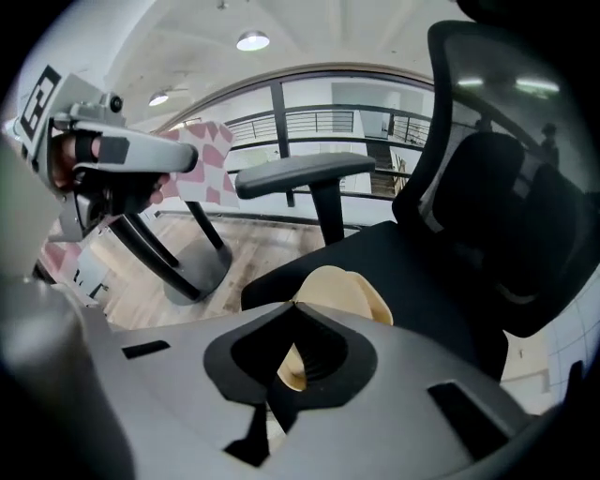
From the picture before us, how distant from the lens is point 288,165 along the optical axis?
204mm

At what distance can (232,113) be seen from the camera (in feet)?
16.834

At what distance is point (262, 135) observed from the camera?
5.877 metres

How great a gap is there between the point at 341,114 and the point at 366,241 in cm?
689.6

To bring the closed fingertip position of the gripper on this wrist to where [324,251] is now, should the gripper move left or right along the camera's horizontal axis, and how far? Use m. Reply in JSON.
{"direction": "right", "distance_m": 0.069}

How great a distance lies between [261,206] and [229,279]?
2.139 ft

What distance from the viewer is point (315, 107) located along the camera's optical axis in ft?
2.047

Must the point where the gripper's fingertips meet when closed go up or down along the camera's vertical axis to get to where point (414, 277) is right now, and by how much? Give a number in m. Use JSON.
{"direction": "down", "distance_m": 0.034}

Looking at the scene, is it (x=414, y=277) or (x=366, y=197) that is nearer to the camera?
(x=414, y=277)

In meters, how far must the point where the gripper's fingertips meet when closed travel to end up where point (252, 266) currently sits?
0.812

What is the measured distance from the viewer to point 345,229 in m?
1.010

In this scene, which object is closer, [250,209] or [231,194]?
[231,194]

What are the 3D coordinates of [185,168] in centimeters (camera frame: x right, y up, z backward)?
(-8.8, 5.3, -9.1)

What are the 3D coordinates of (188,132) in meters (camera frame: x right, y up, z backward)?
(-0.292, 0.281, -0.283)

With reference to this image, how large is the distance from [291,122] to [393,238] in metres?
7.101

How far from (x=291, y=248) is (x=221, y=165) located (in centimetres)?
63.8

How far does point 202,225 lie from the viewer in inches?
33.55

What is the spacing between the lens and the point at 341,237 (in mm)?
360

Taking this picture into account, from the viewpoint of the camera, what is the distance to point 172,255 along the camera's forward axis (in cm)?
88.5

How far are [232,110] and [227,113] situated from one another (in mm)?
312

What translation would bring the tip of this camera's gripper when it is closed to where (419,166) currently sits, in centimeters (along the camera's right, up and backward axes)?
(27.8, 20.4, -12.9)

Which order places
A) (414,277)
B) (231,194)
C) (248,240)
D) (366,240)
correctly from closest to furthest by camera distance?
(414,277) < (366,240) < (231,194) < (248,240)

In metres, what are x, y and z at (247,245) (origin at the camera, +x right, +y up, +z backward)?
(-0.347, -0.072, -1.002)

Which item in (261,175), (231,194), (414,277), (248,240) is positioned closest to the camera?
(261,175)

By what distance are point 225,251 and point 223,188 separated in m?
0.635

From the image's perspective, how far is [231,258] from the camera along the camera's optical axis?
924 mm

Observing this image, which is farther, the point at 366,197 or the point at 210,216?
the point at 210,216
